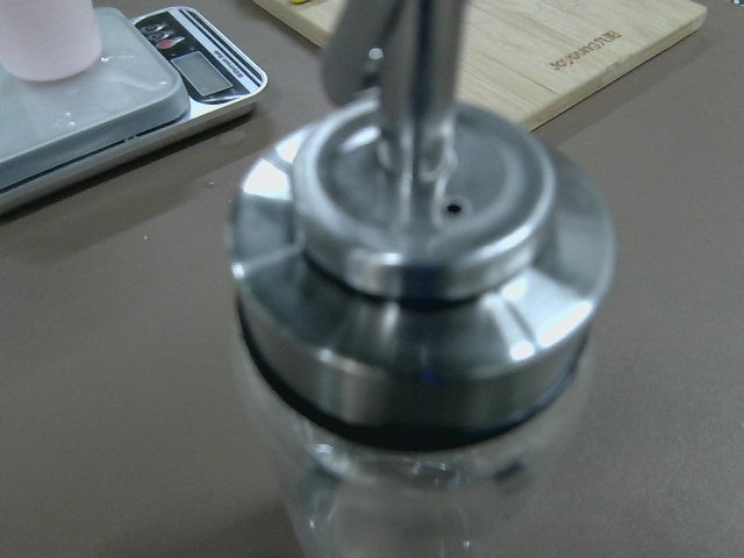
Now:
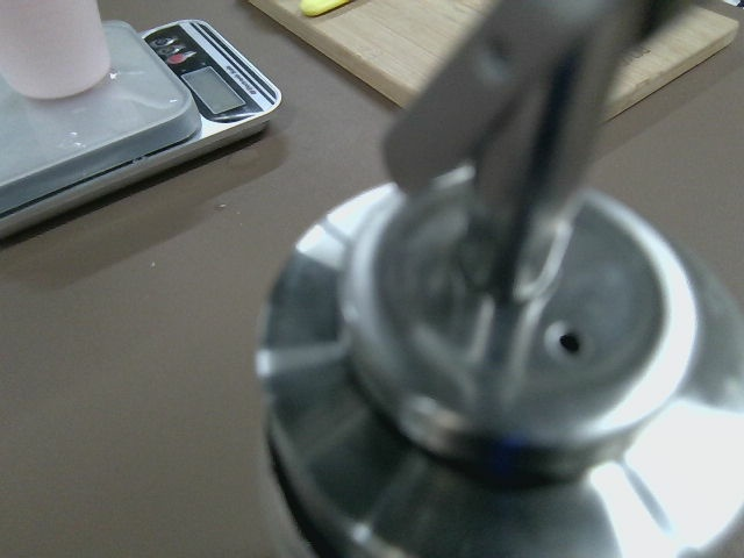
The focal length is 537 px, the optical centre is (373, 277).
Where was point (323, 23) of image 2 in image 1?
[308, 10]
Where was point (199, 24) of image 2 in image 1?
[187, 11]
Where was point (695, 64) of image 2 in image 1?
[665, 47]
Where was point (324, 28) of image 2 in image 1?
[309, 14]
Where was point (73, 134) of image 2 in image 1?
[67, 114]
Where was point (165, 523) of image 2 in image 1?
[158, 470]
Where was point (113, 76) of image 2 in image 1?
[105, 59]
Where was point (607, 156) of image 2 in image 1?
[578, 134]
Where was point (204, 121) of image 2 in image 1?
[192, 102]
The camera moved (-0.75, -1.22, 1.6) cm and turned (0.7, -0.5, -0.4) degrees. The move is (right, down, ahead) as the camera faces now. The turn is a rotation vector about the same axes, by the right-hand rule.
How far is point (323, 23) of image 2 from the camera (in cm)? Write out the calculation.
Same point in image 1: (308, 10)
Lens distortion: small
With the camera's turn undone = (308, 10) rotated by (-0.7, 0.5, 0.4) degrees = (315, 18)
Disparity in x = 315 - 323 = -8 px, too small to triangulate
Estimated depth ≈ 40.1 cm
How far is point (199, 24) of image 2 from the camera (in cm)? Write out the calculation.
Same point in image 1: (187, 11)
Lens distortion: small
With the camera's turn undone = (187, 11) rotated by (-0.7, 0.5, 0.4) degrees = (195, 19)
Disparity in y = 19 - 24 = -5 px, too small to triangulate
Estimated depth ≈ 39.9 cm
